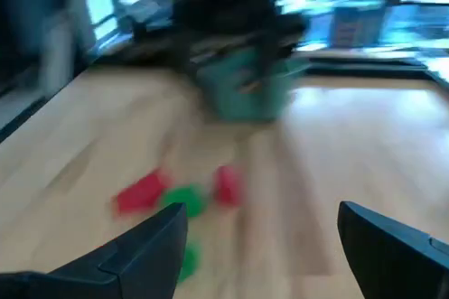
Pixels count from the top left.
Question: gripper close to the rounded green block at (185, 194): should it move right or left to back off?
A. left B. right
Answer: B

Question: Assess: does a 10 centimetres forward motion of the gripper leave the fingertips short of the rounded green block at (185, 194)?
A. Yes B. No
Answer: A

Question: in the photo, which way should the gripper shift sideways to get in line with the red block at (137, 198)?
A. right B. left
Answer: B

